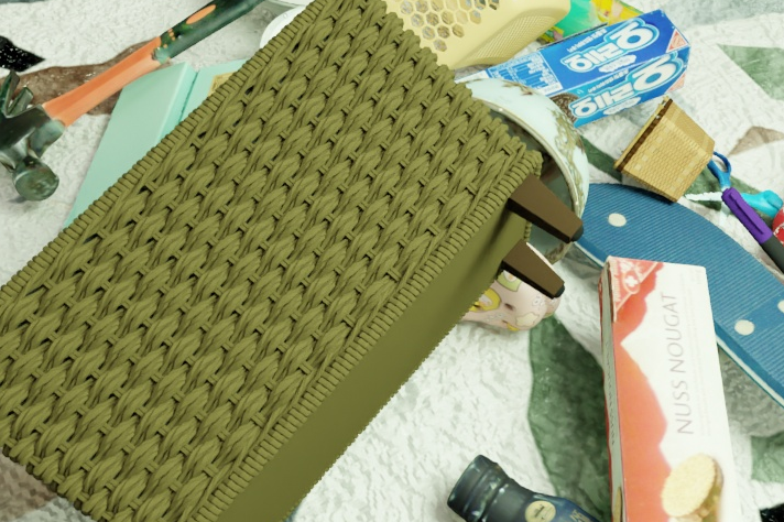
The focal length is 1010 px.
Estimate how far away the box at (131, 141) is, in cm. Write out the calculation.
Edge pixels: (65, 226), (244, 59)
Real size ≈ 18.7 cm
Size in pixels = √((244 - 65)² + (226 - 59)²) = 245 px
Depth = focal length · real size / size in pixels = 1010 · 18.7 / 245 = 77.1 cm
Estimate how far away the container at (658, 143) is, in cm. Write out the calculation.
Edge pixels: (686, 112), (630, 184)
Real size ≈ 7.8 cm
Size in pixels = √((686 - 630)² + (184 - 112)²) = 91 px
Depth = focal length · real size / size in pixels = 1010 · 7.8 / 91 = 86.6 cm
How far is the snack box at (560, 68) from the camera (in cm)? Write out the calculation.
Edge pixels: (462, 82), (657, 10)
Real size ≈ 18.3 cm
Size in pixels = √((657 - 462)² + (82 - 10)²) = 208 px
Depth = focal length · real size / size in pixels = 1010 · 18.3 / 208 = 88.9 cm
